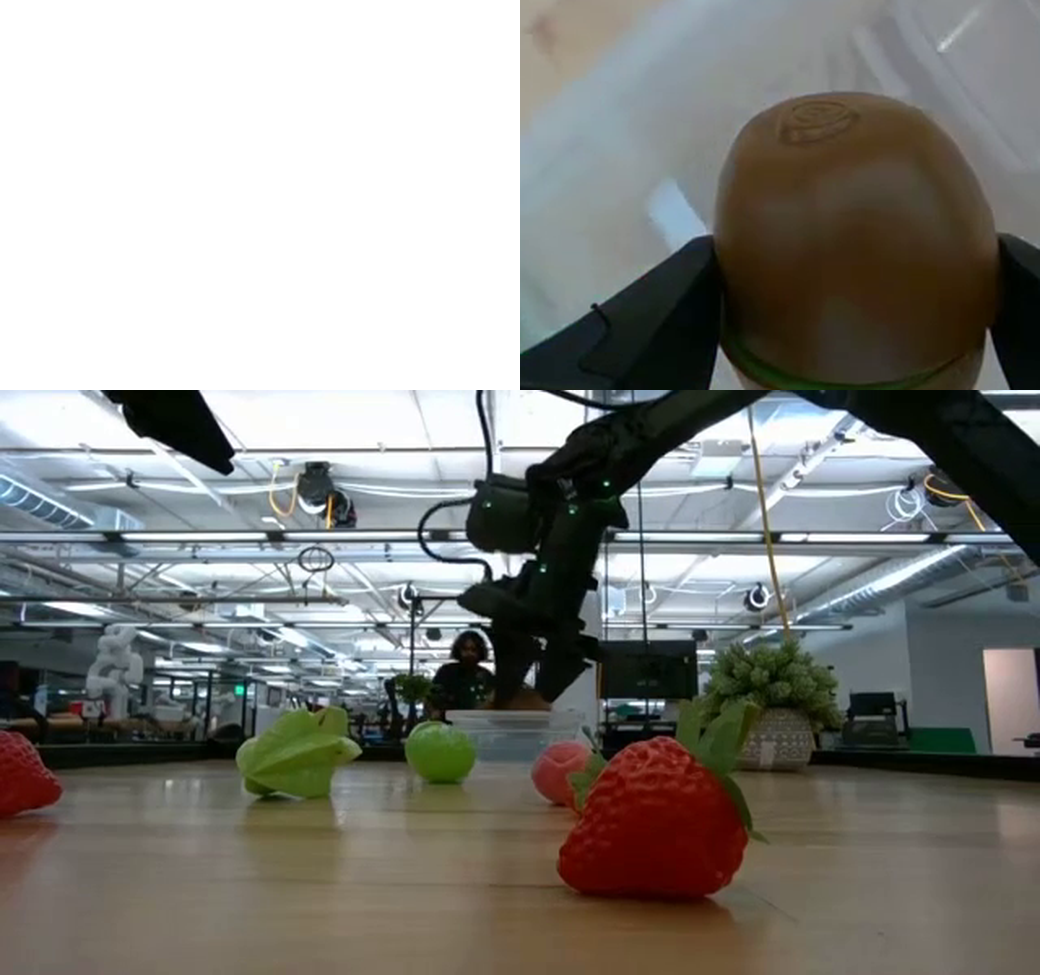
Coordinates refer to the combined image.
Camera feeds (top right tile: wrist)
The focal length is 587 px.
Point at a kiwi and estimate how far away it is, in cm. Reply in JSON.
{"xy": [856, 265], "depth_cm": 8.0}
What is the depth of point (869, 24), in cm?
15.8
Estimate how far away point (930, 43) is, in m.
0.157
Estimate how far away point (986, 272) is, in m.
0.086
